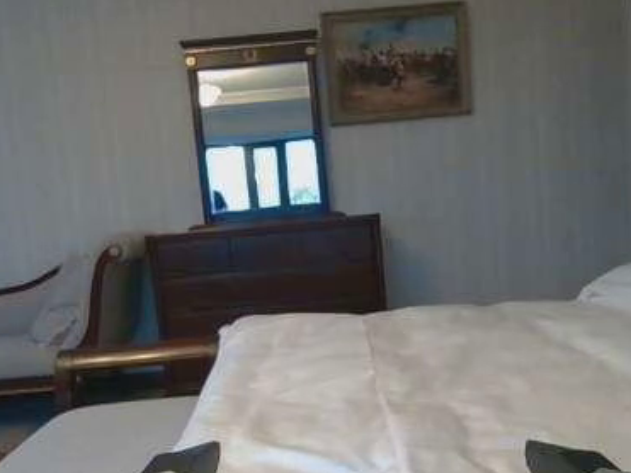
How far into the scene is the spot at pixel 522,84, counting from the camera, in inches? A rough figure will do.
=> around 151 inches
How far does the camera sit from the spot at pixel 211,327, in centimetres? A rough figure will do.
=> around 335 centimetres
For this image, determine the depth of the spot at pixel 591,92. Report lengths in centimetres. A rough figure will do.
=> around 384 centimetres
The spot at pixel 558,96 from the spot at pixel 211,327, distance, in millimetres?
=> around 2320 millimetres
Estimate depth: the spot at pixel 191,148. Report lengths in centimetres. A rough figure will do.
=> around 378 centimetres
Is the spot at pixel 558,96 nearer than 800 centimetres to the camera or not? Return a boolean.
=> true
